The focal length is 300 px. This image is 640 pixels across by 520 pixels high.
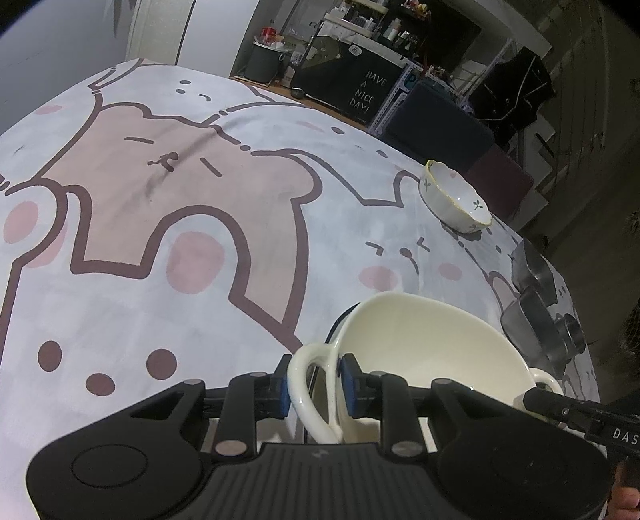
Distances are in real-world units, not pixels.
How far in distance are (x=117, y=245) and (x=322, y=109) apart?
1.986 metres

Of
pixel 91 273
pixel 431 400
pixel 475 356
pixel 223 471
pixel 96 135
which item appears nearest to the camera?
pixel 223 471

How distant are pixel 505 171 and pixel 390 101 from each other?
91.5 centimetres

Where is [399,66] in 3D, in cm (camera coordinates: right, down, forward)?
(51.8, -144.3, 145.5)

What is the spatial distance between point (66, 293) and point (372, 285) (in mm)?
266

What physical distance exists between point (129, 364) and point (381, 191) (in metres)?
0.368

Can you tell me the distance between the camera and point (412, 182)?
46.1 centimetres

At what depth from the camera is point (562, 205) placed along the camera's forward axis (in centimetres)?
224.8

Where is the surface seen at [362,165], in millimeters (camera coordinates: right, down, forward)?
(66, -189, 418)

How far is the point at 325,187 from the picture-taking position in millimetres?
346

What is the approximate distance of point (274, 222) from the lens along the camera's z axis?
10.99 inches

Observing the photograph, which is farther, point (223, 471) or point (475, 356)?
point (475, 356)

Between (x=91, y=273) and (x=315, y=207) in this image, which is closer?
(x=91, y=273)

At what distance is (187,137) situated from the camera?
295mm

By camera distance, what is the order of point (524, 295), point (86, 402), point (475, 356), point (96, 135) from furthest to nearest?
point (524, 295) > point (96, 135) > point (475, 356) > point (86, 402)

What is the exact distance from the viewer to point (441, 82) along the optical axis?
1489 mm

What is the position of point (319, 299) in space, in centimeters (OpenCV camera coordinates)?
(0.0, 0.6, 25.2)

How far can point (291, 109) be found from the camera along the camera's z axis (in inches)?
17.40

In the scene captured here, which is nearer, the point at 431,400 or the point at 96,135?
the point at 431,400

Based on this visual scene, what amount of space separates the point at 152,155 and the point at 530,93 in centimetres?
219.4

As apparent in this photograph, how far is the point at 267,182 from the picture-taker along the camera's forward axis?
30.8 cm

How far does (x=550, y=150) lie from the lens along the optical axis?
1.551 m

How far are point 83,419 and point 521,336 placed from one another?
462 millimetres
